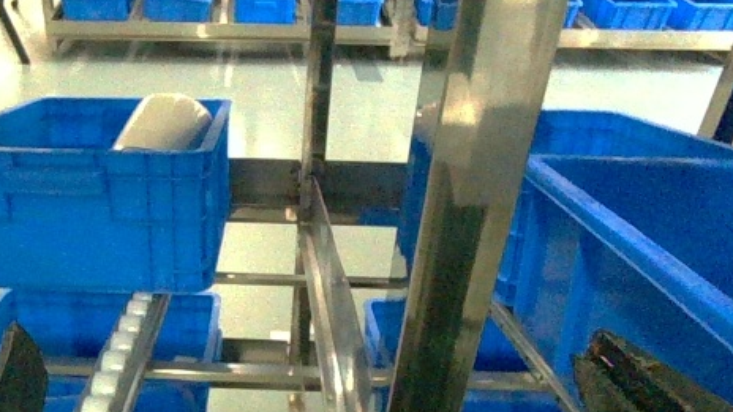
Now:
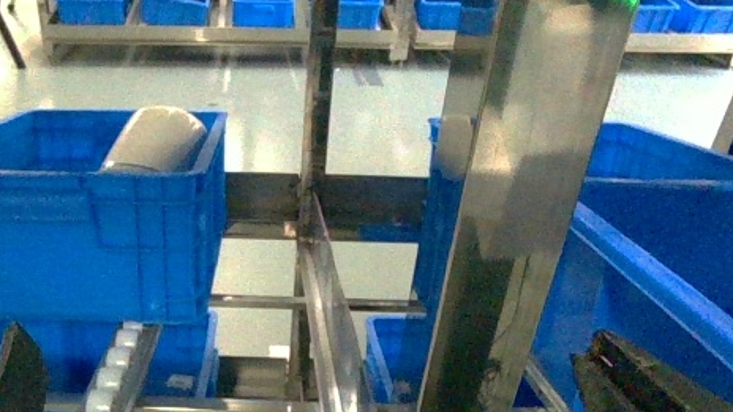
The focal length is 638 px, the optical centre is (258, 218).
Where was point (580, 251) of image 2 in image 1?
[564, 224]
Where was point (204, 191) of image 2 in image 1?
[210, 170]
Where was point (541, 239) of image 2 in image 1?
[503, 174]
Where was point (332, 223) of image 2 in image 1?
[332, 206]
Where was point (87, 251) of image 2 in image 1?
[101, 225]
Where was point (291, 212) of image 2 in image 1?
[292, 196]
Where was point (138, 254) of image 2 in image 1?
[148, 228]
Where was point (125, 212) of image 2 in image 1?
[137, 187]
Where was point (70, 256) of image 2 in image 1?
[84, 229]
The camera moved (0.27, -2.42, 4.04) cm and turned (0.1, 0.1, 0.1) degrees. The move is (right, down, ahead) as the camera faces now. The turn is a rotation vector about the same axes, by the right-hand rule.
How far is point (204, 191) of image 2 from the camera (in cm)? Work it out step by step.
Match in image 1: (210, 170)
Lens distortion: small
Without the rotation = (210, 170) rotated by (-0.1, -0.1, -0.1) degrees = (209, 171)
Shift in y = 171 − 191 = -20 px
Pixels from centre = 171 − 218 = -47 px
Depth = (focal length × move down − pixels from centre × move ahead) ÷ shift = (638 × (-2.42) − (-47) × 4.04) ÷ (-20) = (-1543.96 − (-189.88)) ÷ (-20) = -1354.08 ÷ (-20) = 67.7 cm
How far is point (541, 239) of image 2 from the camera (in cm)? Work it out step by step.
Match in image 1: (503, 174)
Lens distortion: small
Without the rotation = (503, 174) rotated by (-0.1, -0.1, -0.1) degrees = (502, 175)
Shift in y = 175 − 239 = -64 px
Pixels from centre = 175 − 218 = -43 px
Depth = (focal length × move down − pixels from centre × move ahead) ÷ shift = (638 × (-2.42) − (-43) × 4.04) ÷ (-64) = (-1543.96 − (-173.72)) ÷ (-64) = -1370.24 ÷ (-64) = 21.4 cm
